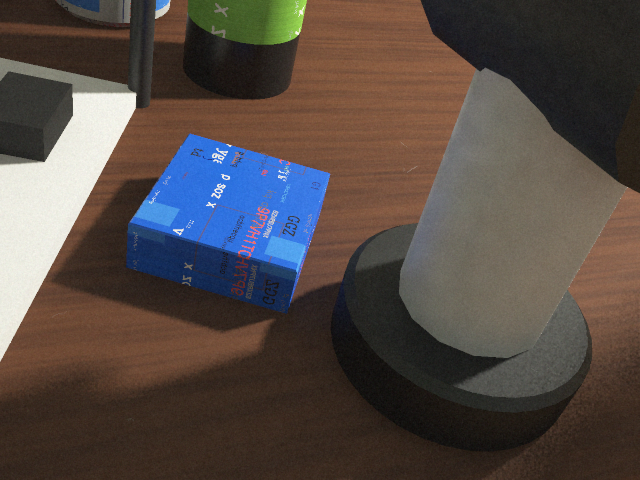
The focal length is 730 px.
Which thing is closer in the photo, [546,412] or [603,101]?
[603,101]

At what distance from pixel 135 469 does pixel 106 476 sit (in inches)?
0.41

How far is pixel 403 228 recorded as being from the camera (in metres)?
0.351

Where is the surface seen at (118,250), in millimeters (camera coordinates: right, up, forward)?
(-97, -5, 350)

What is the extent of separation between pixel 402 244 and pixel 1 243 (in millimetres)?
182

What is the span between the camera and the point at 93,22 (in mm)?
518

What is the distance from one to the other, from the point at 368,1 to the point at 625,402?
1.448 feet

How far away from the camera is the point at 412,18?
648mm

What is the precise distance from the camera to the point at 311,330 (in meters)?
0.336

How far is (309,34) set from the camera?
0.579 metres

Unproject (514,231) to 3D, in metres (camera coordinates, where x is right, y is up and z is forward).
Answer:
(0.069, 0.003, 0.257)

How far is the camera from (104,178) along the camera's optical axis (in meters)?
0.390

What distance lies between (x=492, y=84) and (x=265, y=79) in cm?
25.8

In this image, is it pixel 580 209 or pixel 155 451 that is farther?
pixel 155 451

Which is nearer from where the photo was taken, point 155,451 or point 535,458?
point 155,451

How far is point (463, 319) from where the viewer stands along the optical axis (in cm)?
28.7

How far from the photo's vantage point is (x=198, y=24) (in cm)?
46.0
